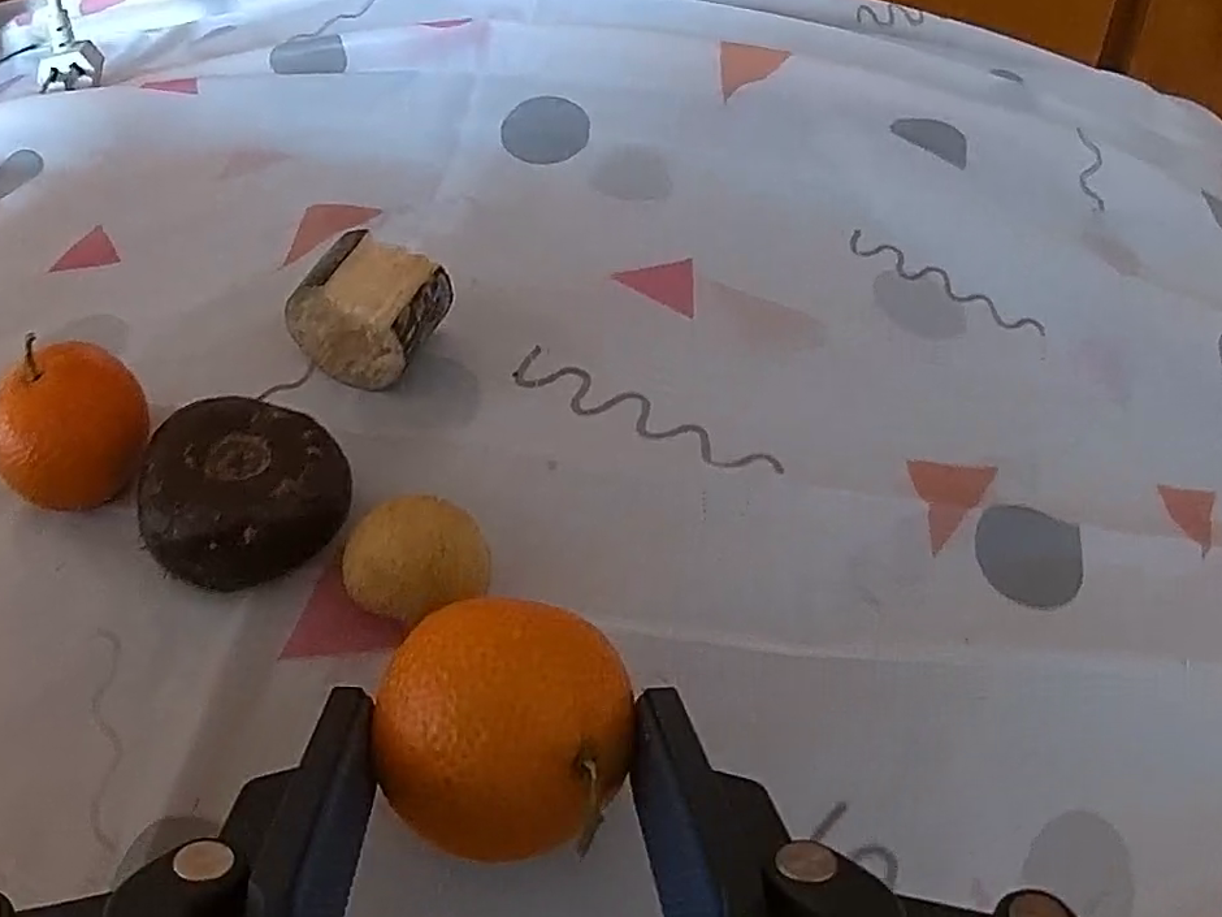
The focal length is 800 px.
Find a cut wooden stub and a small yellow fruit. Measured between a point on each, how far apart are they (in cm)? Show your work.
Cut wooden stub: at (371, 301), depth ≈ 17.2 cm
Small yellow fruit: at (414, 559), depth ≈ 13.7 cm
Difference across the image ≈ 5.6 cm
Depth difference = 17.2 − 13.7 = 3.5 cm
Total distance = √(difference across the image² + depth difference²) = √(5.6² + 3.5²) = 6.6 cm
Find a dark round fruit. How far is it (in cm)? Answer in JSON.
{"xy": [241, 488], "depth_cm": 14.7}
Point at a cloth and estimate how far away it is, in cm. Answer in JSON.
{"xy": [1035, 471], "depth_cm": 16.7}
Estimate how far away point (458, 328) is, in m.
0.203
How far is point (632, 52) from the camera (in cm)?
24.4
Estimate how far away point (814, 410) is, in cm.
18.1
